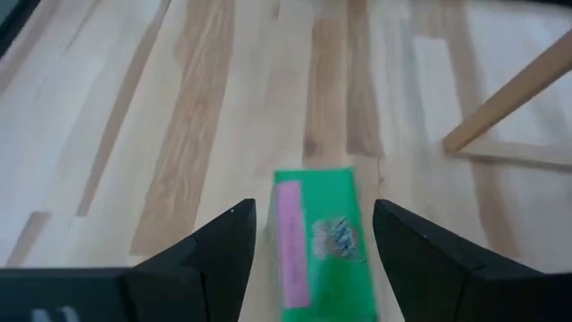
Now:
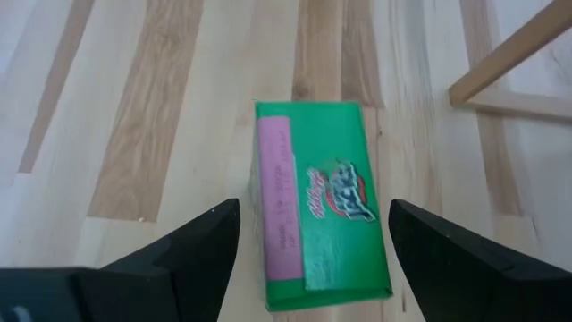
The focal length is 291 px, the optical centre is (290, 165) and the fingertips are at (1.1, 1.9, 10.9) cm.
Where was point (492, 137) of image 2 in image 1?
[486, 183]
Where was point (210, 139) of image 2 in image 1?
[233, 187]
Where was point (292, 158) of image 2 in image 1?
[302, 213]
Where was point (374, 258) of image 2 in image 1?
[364, 291]
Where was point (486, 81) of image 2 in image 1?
[476, 133]
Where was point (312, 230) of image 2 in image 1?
[316, 269]
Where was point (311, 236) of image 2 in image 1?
[315, 273]
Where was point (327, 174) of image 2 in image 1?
[329, 225]
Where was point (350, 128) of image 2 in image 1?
[347, 190]
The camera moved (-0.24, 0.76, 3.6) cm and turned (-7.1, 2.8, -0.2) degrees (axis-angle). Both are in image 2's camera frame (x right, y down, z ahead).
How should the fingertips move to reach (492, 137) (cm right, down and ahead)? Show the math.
Same point in image 1: (486, 183)
Lens distortion: small
Corrected for the turn = (486, 183) rotated by (7.1, -2.8, 0.2) degrees = (466, 148)
Disparity in x = 466 - 492 = -26 px
Pixels from centre = 466 - 290 = 176 px
Depth = (focal length × move right - pixels from centre × move ahead) / disparity = (291 × (-0.24) - 176 × 3.6) / (-26) = (-69.84 - 633.6) / (-26) = -703.44 / (-26) = 27.1 cm
Right of the camera ≈ 19.0 cm
Down from the camera ≈ -2.6 cm
From the fingertips = (right, down, depth) - fingertips = (19.0, -2.6, 27.1) - (1.1, 1.9, 10.9) = (17.9, -4.5, 16.2) cm
Between the fingers? no
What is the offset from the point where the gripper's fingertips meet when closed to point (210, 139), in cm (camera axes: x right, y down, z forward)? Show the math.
Same point in image 1: (233, 187)
Lens distortion: small
Corrected for the turn = (233, 187) rotated by (7.1, -2.8, 0.2) degrees = (218, 151)
Disparity in y = 151 - 139 = 12 px
Pixels from centre = 151 - 165 = -14 px
Depth = (focal length × move down - pixels from centre × move ahead) / disparity = (291 × 0.76 - (-14) × 3.6) / 12 = (221.16 - (-50.4)) / 12 = 271.56 / 12 = 22.6 cm
Right of the camera = (x - centre x) × depth / focal length = (210 - 290) × 22.6 / 291 = -6.2 cm
Down from the camera = (y - centre y) × depth / focal length = (139 - 165) × 22.6 / 291 = -2.0 cm
From the fingertips = (right, down, depth) - fingertips = (-6.2, -2.0, 22.6) - (1.1, 1.9, 10.9) = (-7.3, -3.9, 11.7) cm
Between the fingers? no
